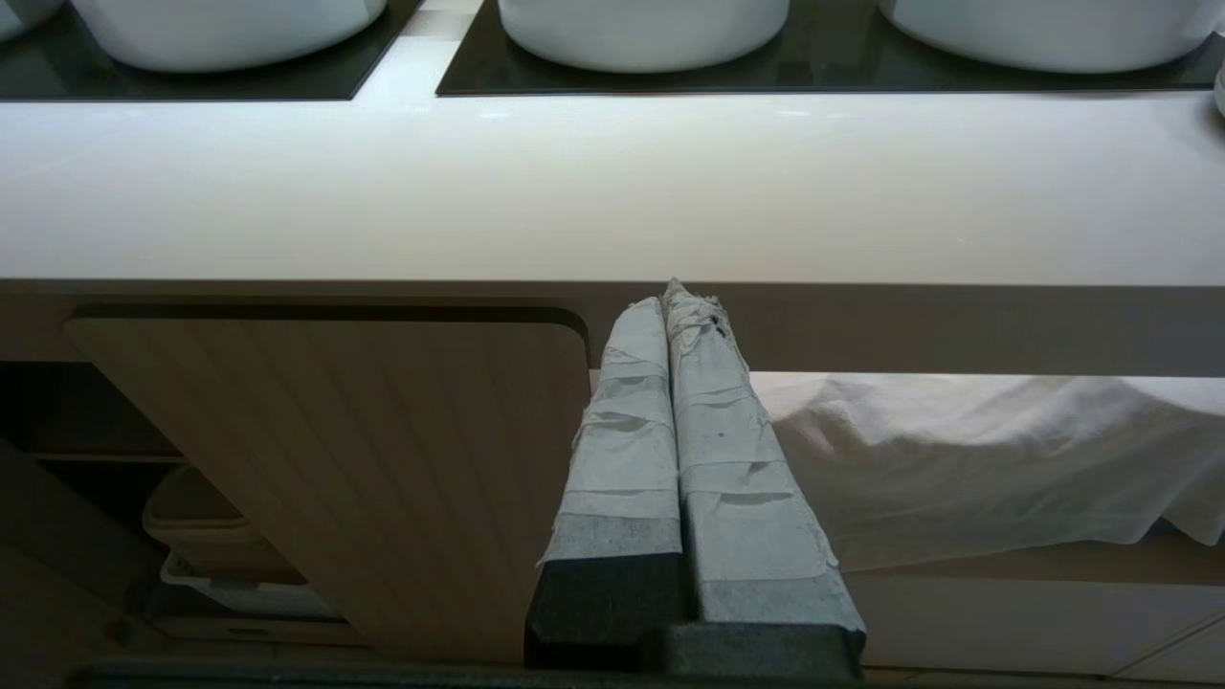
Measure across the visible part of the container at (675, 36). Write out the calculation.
Physical span ≈ 26.4 cm
Edge pixels: (510, 36), (773, 36)
Span in pixels = 773 - 510 = 263 px
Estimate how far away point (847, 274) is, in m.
0.376
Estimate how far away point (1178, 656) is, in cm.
90.1
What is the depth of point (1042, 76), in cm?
55.7
